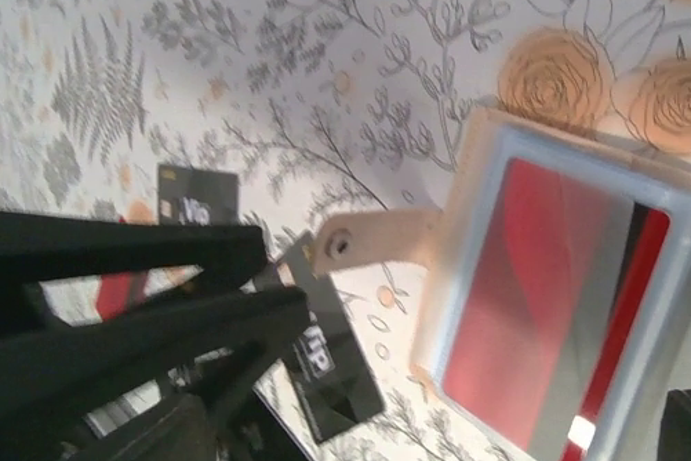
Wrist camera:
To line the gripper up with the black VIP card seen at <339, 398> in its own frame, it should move 4.5 centimetres to the left and 11.1 centimetres down.
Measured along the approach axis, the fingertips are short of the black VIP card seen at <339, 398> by 12.5 centimetres.
